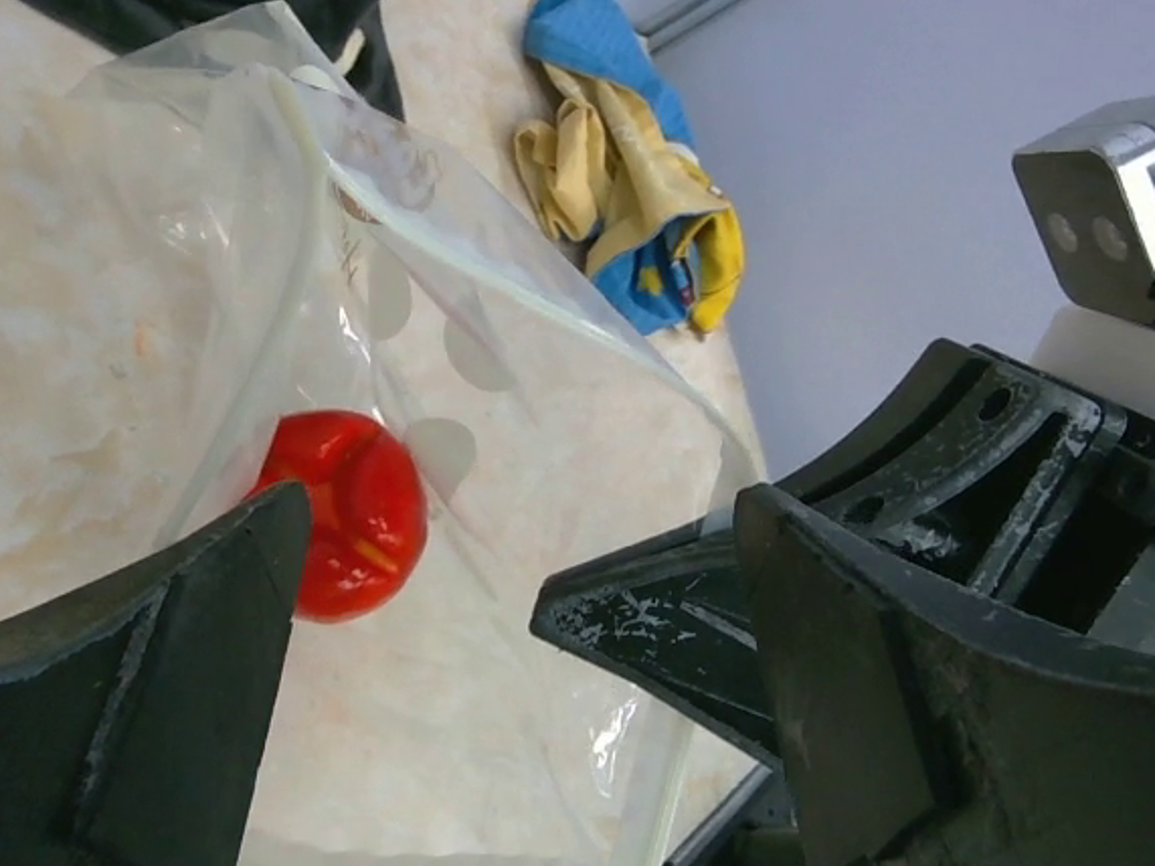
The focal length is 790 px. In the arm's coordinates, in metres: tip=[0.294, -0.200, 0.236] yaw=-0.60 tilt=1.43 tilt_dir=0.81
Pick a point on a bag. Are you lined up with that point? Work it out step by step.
Bag: at (221, 249)
Spot straight below the gripper: (78, 652)
Offset right in the picture ≈ 0.013 m
Offset up in the picture ≈ 0.185 m
Picture right, in the arm's axes = (cos(yaw), sin(yaw)) = (cos(-0.60), sin(-0.60)) = (0.825, -0.565)
Picture up, in the arm's axes = (-sin(yaw), cos(yaw)) = (0.565, 0.825)
Move = offset right × picture right + offset up × picture up = 0.013 × (0.825, -0.565) + 0.185 × (0.565, 0.825) = (0.115, 0.145) m
Goal = tip + move = (0.294, -0.200) + (0.115, 0.145) = (0.409, -0.055) m
Distance to move = √(0.115² + 0.145²) = 0.185 m
Lined up (within 0.02 m)? 0.185 ≥ 0.02, so no
